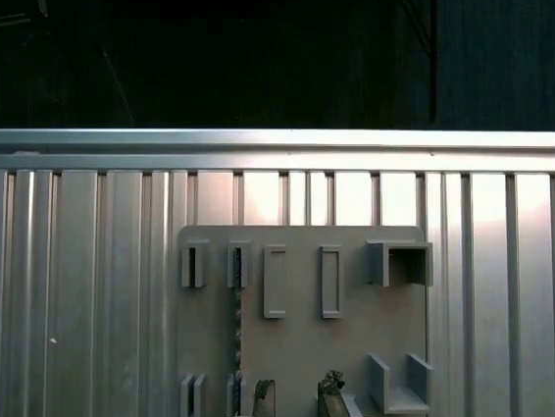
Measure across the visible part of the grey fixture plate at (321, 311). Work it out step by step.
True size ≈ 20.9 cm
Opposite edges: (177, 340), (425, 342)
Size in the image = √((425 − 177)² + (342 − 340)²) = 248 px
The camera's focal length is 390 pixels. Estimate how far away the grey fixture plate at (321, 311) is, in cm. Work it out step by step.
Depth = focal length × true size / size in the image = 390 × 20.9 / 248 = 32.9 cm
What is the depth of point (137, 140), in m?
0.335
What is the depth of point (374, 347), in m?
0.325
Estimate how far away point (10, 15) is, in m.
1.147
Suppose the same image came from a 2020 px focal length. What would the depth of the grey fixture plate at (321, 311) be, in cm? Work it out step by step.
Depth = focal length × true size / size in the image = 2020 × 20.9 / 248 = 170.2 cm
